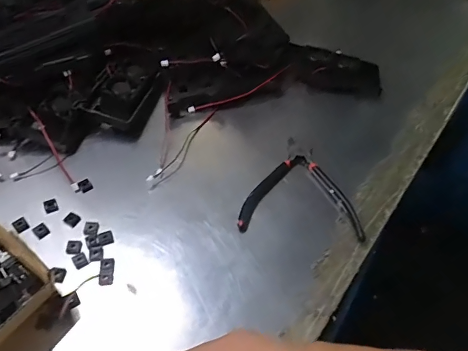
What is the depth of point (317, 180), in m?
0.46
